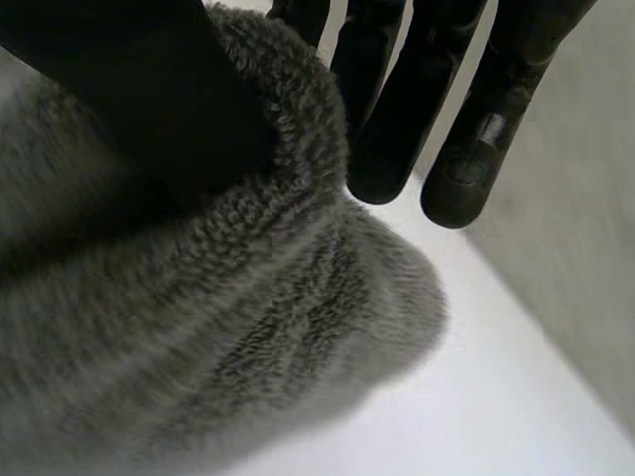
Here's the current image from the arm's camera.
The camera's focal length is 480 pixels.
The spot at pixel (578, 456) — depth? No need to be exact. 44 centimetres
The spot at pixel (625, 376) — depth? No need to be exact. 59 centimetres
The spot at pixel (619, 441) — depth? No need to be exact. 56 centimetres
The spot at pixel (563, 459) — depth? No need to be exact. 40 centimetres
